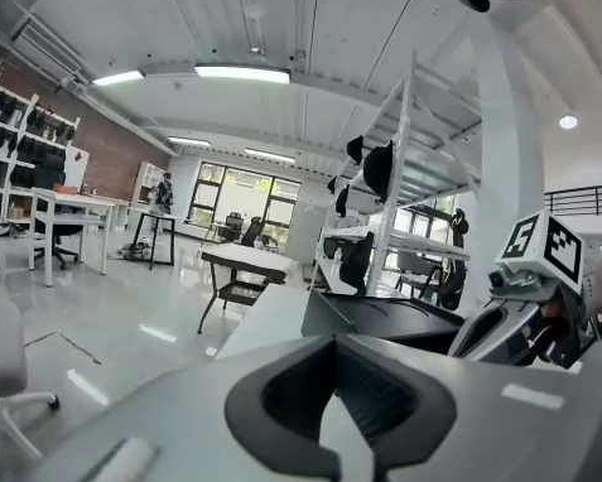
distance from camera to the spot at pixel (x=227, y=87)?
259.6 cm.
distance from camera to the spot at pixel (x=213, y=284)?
142.1 cm.
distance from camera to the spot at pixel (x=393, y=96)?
89.5 cm.
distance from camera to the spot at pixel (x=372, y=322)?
23.4 cm.
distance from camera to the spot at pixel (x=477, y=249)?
61.9 cm.
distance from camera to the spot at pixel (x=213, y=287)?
143.0 cm.
